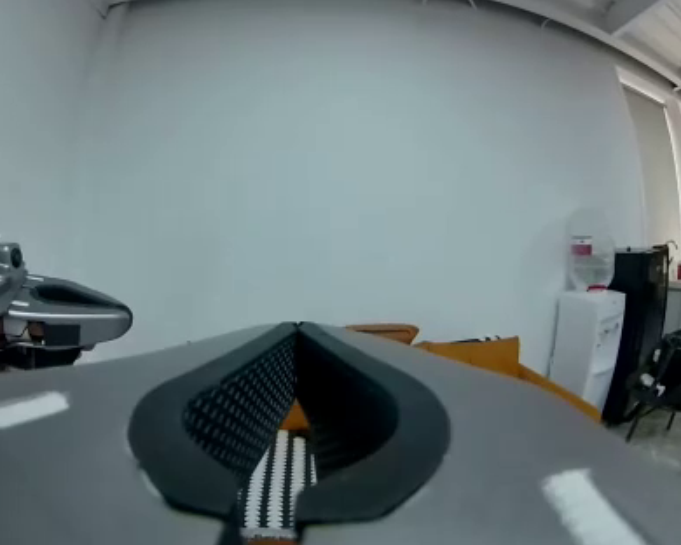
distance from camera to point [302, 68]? 1.122 metres
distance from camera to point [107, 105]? 1.003 metres
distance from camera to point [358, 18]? 1.102 metres
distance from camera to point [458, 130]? 1.264 metres
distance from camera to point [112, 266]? 1.166 metres
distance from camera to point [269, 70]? 1.103 metres
